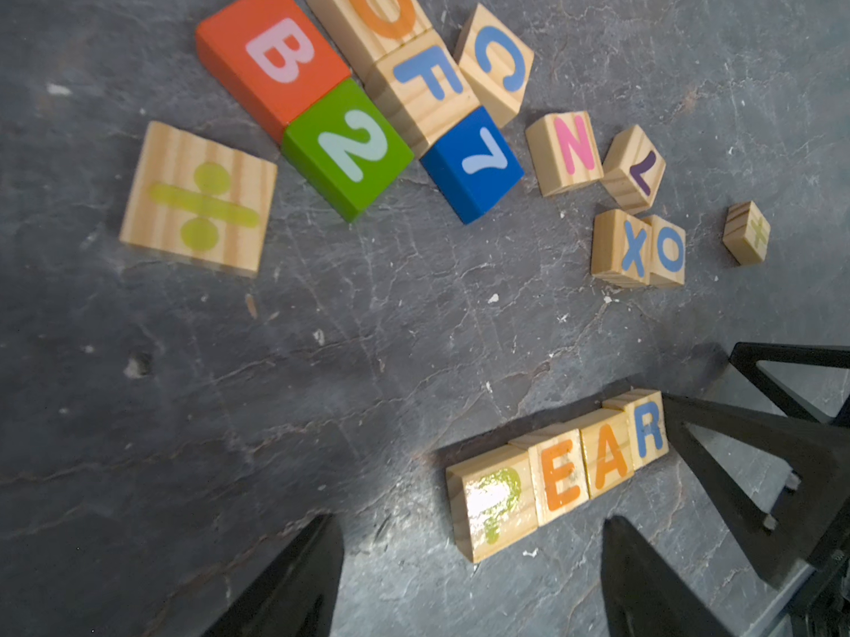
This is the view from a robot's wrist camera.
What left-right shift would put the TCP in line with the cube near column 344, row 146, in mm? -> 38 millimeters left
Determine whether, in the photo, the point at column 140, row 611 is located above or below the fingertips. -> below
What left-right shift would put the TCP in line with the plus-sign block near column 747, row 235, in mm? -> 186 millimeters right
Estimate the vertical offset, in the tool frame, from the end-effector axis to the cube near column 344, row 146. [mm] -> 81 millimeters up
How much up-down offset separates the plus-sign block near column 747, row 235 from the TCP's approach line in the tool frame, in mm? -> 24 millimeters up
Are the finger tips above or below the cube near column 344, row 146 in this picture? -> below
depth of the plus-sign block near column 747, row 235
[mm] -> 250 millimeters
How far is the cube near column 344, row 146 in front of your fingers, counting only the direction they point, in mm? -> 67 millimeters
